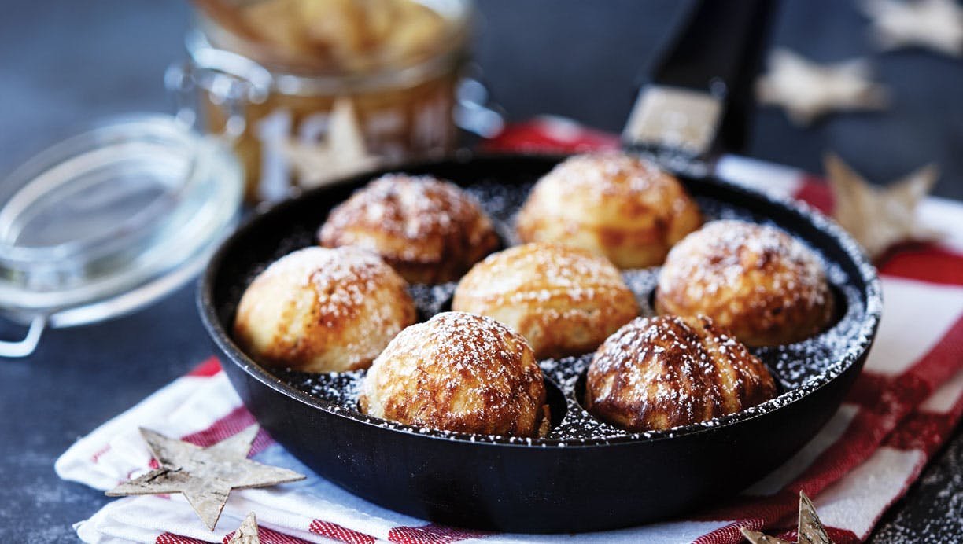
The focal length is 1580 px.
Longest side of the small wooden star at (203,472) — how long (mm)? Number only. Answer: 58
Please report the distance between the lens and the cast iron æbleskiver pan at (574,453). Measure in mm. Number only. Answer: 420
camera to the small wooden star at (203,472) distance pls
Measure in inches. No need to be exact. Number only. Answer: 19
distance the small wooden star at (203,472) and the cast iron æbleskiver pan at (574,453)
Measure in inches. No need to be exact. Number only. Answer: 5
